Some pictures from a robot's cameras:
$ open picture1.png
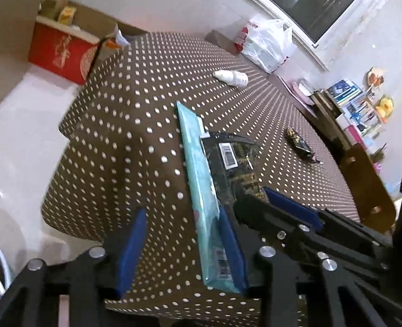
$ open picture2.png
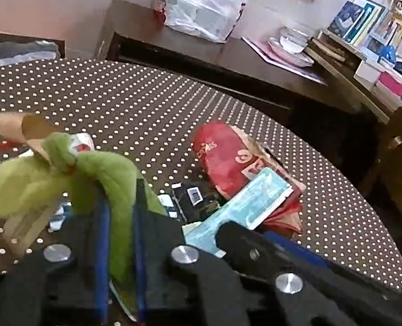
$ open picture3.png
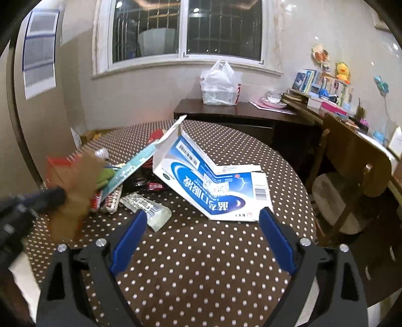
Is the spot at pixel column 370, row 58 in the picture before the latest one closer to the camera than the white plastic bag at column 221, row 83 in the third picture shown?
No
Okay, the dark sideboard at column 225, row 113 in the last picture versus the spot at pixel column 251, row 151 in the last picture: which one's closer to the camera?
The spot at pixel column 251, row 151 in the last picture
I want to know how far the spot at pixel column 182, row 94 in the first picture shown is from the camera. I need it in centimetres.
20.6 cm
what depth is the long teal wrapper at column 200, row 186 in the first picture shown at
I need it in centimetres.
13.6 cm
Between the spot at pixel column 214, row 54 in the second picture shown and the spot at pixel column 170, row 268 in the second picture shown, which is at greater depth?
The spot at pixel column 214, row 54 in the second picture shown
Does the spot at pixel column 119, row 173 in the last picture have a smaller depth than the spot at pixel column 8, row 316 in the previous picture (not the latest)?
No
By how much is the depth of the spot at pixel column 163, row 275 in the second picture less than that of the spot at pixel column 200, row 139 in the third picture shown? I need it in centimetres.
28.2 cm
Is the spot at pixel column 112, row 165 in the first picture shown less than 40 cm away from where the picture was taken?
Yes
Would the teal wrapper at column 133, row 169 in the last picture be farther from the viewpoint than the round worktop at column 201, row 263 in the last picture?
Yes
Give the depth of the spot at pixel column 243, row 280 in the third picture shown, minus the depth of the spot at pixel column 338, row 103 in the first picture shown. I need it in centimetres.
-107.5 cm
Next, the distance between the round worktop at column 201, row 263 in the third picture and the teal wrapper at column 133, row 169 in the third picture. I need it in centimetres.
15.2 cm
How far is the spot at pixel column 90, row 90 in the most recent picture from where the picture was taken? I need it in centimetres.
98.4 cm
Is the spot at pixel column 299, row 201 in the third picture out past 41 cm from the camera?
No
